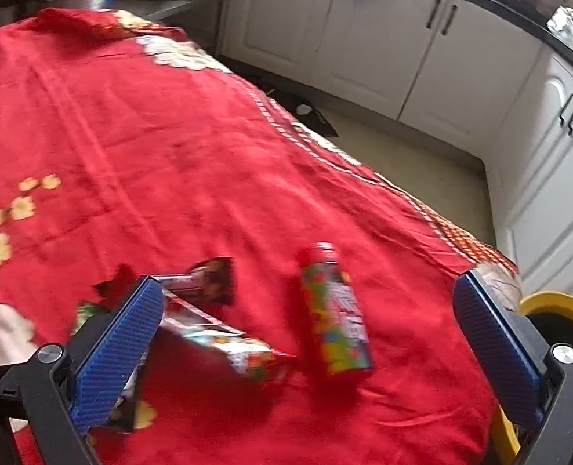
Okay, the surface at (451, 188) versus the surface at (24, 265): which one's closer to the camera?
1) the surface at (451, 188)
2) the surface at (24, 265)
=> 2) the surface at (24, 265)
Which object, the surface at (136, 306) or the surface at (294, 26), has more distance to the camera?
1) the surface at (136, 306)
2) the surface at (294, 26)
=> 2) the surface at (294, 26)
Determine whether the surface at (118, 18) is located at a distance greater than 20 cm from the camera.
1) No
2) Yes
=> 2) Yes
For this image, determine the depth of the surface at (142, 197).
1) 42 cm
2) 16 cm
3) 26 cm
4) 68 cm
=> 3) 26 cm
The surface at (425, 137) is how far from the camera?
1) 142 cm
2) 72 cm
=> 1) 142 cm
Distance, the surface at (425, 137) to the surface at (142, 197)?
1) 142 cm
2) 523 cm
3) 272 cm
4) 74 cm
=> 1) 142 cm
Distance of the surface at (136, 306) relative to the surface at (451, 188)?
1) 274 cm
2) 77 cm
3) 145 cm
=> 3) 145 cm
